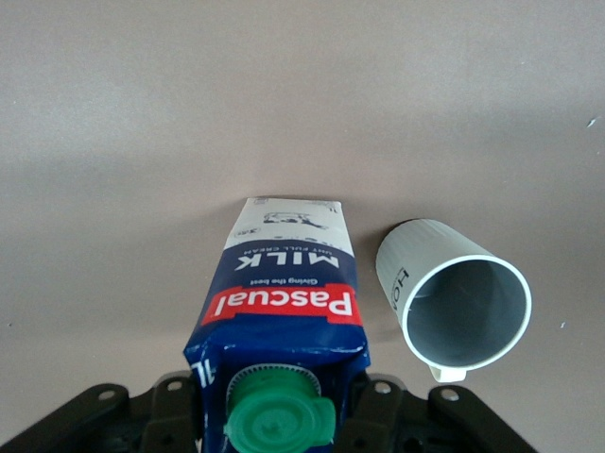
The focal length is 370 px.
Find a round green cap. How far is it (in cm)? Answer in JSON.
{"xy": [278, 414], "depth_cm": 11.3}
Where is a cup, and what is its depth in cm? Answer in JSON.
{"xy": [460, 301], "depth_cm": 29.9}
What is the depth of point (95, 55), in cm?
26.7
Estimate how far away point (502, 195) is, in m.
0.30
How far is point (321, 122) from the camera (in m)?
0.28
